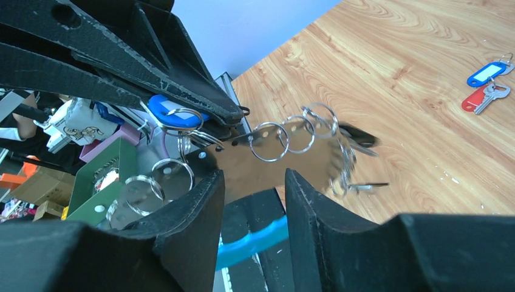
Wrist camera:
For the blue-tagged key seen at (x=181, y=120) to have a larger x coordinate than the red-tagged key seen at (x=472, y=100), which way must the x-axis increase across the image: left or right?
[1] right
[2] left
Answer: [2] left
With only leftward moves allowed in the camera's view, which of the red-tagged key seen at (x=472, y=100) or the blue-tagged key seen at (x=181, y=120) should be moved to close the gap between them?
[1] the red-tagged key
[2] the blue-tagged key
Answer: [1] the red-tagged key
